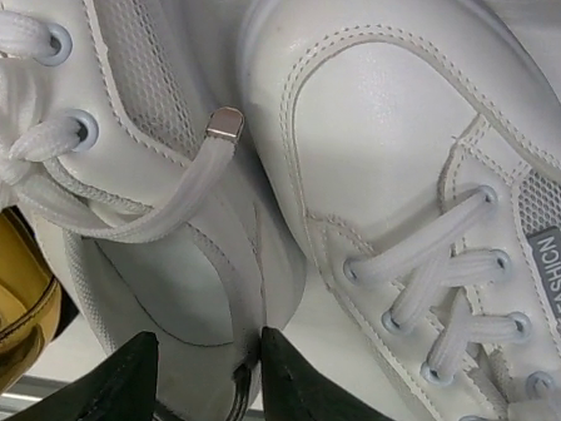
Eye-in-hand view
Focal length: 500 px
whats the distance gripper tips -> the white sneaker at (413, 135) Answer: roughly 3.2 inches
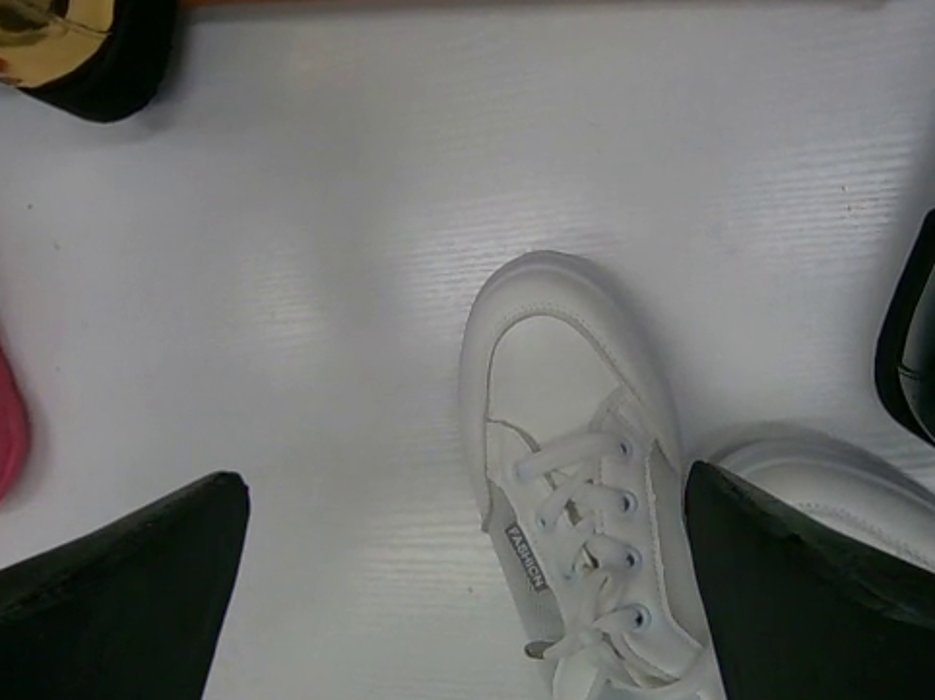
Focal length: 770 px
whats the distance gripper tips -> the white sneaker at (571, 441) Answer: roughly 5.1 inches
